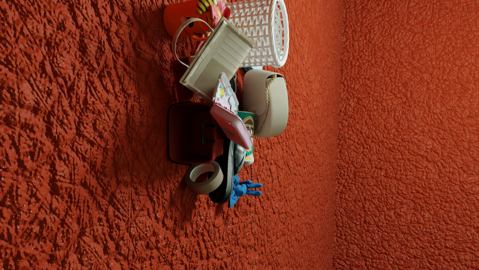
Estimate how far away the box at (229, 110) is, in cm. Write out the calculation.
Edges: (219, 75), (249, 148)
True size across the line of sight ≈ 18.6 cm
Size in pixels = √((249 - 219)² + (148 - 75)²) = 79 px
Focal length ≈ 340 px
Distance from the camera = focal length · true size / size in pixels = 340 · 18.6 / 79 = 80.1 cm
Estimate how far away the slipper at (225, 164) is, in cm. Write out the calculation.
Edges: (235, 144), (213, 202)
True size across the line of sight ≈ 17.2 cm
Size in pixels = √((235 - 213)² + (202 - 144)²) = 62 px
Distance from the camera = focal length · true size / size in pixels = 340 · 17.2 / 62 = 94.3 cm
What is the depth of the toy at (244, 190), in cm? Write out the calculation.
Edges: (231, 193), (261, 193)
True size across the line of sight ≈ 9.9 cm
Size in pixels = 261 - 231 = 30 px
Distance from the camera = focal length · true size / size in pixels = 340 · 9.9 / 30 = 112.2 cm
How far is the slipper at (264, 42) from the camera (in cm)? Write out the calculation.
Edges: (274, 12), (273, 67)
True size across the line of sight ≈ 18.8 cm
Size in pixels = √((274 - 273)² + (67 - 12)²) = 55 px
Distance from the camera = focal length · true size / size in pixels = 340 · 18.8 / 55 = 116.2 cm
